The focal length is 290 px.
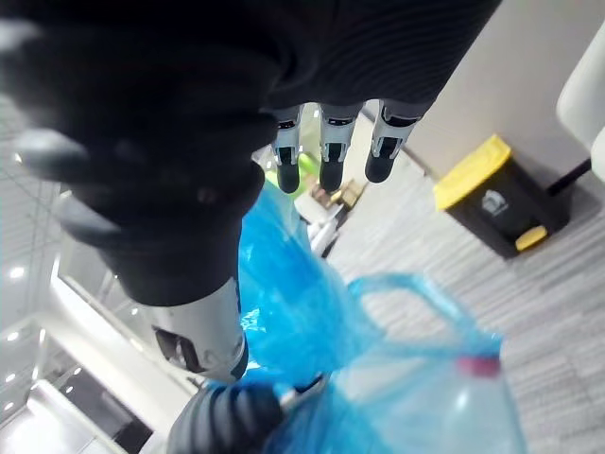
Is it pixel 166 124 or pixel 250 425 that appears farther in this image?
pixel 250 425

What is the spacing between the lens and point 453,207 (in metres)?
1.251

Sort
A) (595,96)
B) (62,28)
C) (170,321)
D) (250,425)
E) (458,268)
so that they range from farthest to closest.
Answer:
1. (458,268)
2. (595,96)
3. (250,425)
4. (170,321)
5. (62,28)

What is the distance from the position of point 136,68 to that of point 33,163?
1.9cm

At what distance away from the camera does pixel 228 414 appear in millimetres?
149

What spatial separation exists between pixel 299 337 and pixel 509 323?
3.946 feet

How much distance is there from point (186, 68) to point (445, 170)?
167.5 centimetres

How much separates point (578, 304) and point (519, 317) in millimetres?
183

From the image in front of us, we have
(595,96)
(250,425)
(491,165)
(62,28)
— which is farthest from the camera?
(491,165)

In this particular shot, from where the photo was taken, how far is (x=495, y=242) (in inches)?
49.45

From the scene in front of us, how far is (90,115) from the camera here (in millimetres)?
36

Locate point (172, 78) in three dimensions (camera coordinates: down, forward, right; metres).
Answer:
(-0.020, 0.036, -0.015)

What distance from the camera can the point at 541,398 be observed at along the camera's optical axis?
2.514ft

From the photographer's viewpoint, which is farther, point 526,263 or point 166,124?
point 526,263

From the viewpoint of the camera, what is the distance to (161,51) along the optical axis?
3.4cm

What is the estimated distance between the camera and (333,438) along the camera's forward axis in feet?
0.494

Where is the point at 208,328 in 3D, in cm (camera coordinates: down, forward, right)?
(2.2, 6.9, -2.1)

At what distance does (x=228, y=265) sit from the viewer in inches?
2.44

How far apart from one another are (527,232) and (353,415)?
1418 millimetres

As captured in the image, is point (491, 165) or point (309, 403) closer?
point (309, 403)

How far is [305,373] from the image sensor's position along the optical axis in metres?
0.160

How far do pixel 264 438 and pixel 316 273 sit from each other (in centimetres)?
8.8

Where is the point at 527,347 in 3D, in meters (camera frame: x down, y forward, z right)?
(0.356, 0.905, 0.750)
